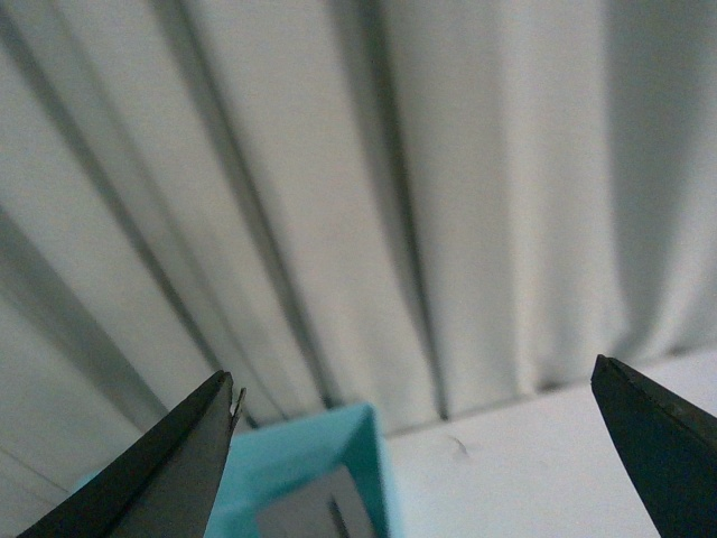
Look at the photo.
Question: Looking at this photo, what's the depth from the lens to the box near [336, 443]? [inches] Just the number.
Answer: 17.6

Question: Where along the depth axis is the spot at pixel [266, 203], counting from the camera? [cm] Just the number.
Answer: 31.1

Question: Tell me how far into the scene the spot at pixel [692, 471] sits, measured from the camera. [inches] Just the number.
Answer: 2.9

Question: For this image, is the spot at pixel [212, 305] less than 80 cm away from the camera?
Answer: yep

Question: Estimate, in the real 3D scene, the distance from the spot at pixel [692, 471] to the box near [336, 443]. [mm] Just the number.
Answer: 406

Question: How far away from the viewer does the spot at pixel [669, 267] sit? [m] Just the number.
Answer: 0.417

